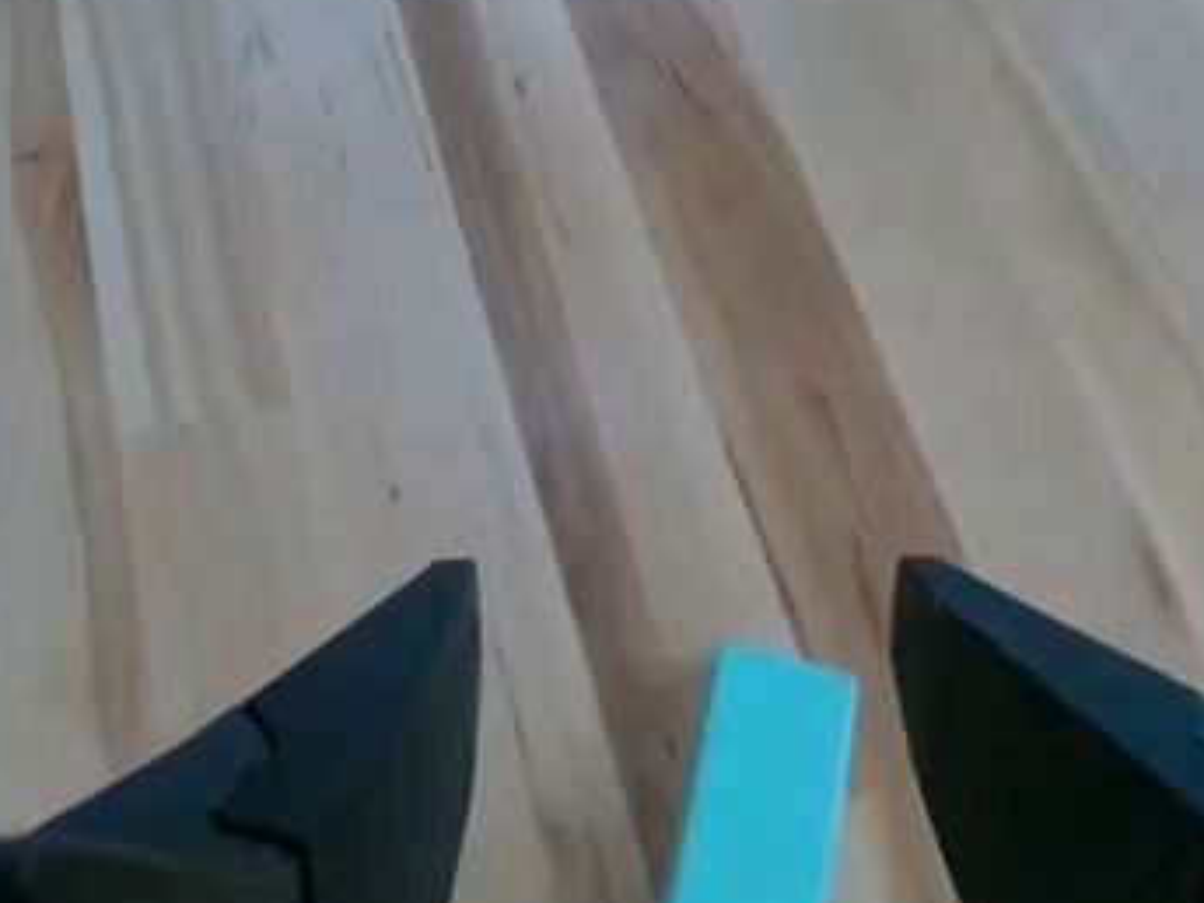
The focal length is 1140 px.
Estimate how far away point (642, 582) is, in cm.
24.7
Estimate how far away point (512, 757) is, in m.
0.231
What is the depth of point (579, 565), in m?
0.248
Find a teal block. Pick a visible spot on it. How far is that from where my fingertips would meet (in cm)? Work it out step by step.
Where the fingertips would meet: at (702, 608), depth ~ 10.9 cm
Teal block: at (757, 824), depth ~ 21.4 cm
Ahead = object depth - fingertip depth = 21.4 - 10.9 = 10.5 cm
Right of the fingertips ~ 2.1 cm
Down from the fingertips ~ 5.9 cm
Straight-line distance = sqrt(ahead**2 + right**2 + down**2) = sqrt(10.5**2 + 2.1**2 + 5.9**2) = 12.2 cm
